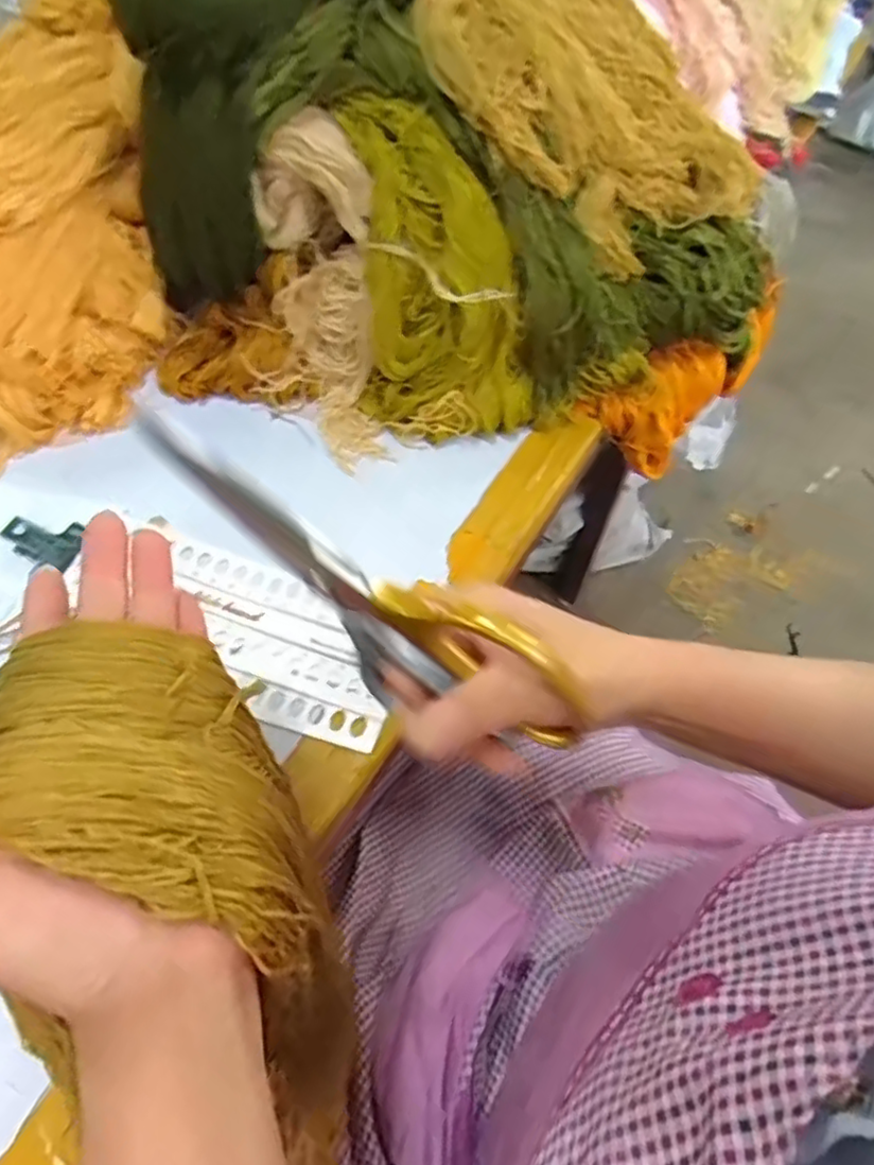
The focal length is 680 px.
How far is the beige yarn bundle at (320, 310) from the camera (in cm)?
48.7
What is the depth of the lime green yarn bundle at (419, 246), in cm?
47.4
